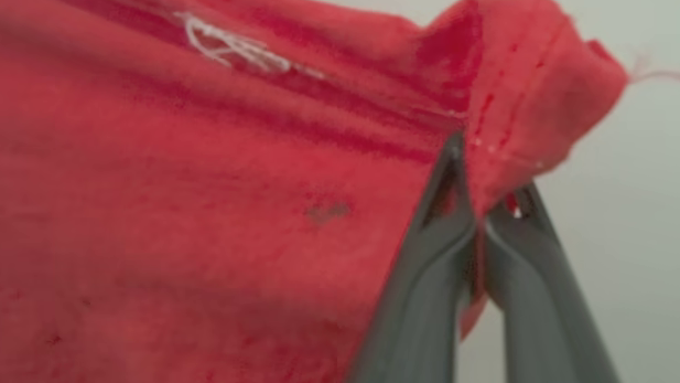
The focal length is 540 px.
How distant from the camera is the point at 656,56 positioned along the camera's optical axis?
20.1 cm

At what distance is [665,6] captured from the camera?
191mm

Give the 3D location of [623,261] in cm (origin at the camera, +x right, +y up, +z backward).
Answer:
(13.7, -3.6, -24.7)

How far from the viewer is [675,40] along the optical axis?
195 mm

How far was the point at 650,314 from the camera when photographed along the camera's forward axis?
0.836 ft

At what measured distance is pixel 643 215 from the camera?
0.23 meters

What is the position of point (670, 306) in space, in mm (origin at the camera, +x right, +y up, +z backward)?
(164, -60, -250)

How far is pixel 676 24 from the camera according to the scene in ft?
0.63

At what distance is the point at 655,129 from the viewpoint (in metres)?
0.21

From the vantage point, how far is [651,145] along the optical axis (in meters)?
0.22

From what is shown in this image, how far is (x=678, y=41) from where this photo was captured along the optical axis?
0.20m
